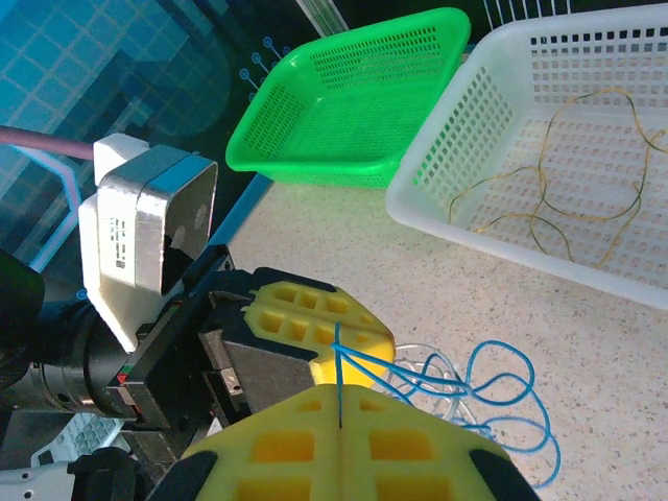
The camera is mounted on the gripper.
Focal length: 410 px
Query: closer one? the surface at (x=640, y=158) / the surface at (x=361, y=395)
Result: The surface at (x=361, y=395).
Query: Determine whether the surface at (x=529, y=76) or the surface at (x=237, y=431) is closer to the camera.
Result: The surface at (x=237, y=431).
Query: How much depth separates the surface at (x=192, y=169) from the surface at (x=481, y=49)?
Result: 30.0 cm.
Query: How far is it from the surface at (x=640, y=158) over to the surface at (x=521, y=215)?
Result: 12.1 cm.
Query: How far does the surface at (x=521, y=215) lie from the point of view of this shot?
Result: 43.8 cm.
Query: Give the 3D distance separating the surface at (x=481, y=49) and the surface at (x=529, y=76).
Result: 6.7 cm.
